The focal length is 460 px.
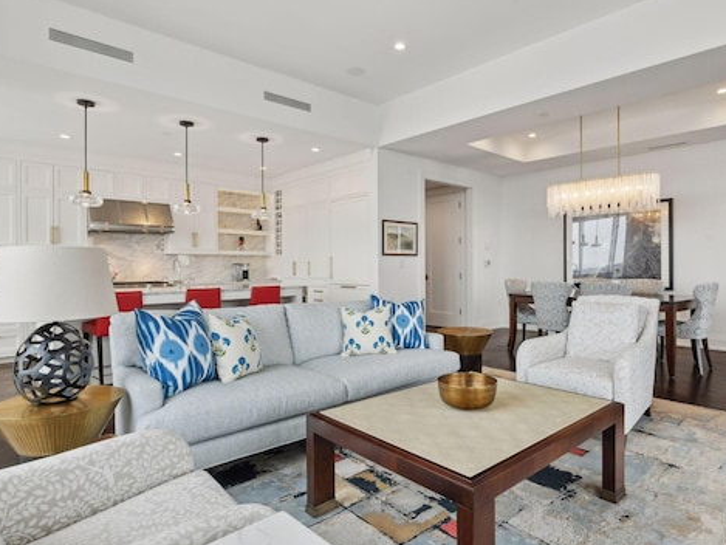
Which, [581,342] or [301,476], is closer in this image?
[301,476]

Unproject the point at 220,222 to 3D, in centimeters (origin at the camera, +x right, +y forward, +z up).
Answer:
(-228, 772, 82)

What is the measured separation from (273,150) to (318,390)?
403cm

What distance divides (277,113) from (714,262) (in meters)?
5.56

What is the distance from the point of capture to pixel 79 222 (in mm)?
6320

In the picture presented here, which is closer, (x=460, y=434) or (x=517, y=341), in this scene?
(x=460, y=434)

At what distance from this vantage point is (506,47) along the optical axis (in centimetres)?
396

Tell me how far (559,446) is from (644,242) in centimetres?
545

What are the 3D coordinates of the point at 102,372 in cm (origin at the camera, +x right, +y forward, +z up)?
(-246, 465, -95)

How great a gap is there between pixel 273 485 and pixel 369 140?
4.14 metres

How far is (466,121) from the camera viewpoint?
4582 mm

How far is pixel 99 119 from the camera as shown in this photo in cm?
483

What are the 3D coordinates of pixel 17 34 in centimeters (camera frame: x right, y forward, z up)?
(-237, 335, 164)

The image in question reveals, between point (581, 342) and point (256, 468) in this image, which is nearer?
point (256, 468)

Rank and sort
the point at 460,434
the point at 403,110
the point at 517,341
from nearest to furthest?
1. the point at 460,434
2. the point at 403,110
3. the point at 517,341

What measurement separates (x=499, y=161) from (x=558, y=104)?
8.70 feet

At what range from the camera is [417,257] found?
6.22m

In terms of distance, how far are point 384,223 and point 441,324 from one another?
9.40 feet

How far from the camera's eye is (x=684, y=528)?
1.89 m

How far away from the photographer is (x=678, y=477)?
7.61 feet

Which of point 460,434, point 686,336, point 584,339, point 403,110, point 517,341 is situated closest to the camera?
point 460,434

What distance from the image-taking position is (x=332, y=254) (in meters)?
6.59

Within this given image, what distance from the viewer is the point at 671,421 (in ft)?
10.1
